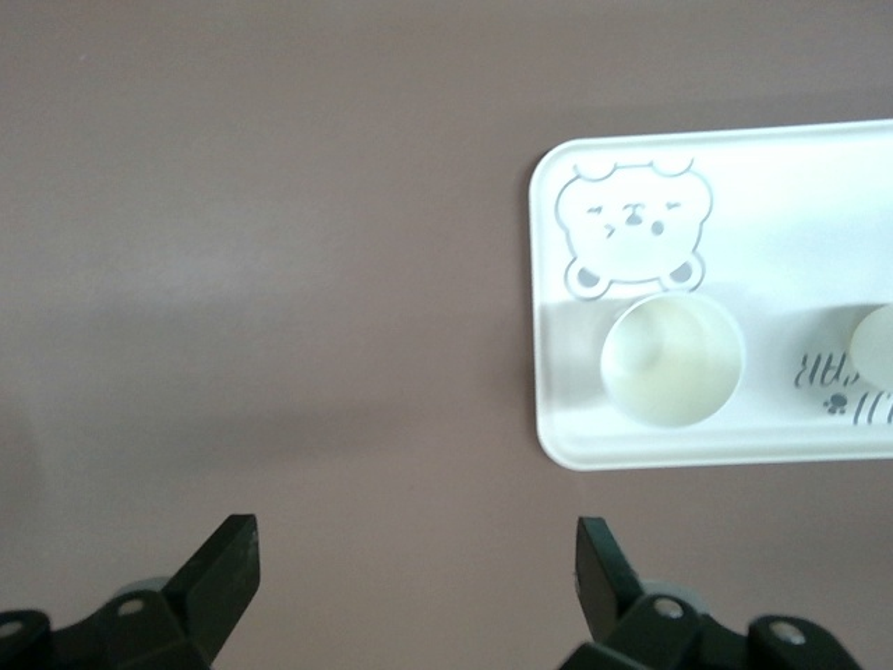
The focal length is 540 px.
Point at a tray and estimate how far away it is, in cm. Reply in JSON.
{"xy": [782, 183], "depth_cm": 35.2}
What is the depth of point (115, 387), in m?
0.398
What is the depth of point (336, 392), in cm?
39.0
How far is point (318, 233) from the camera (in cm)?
37.3
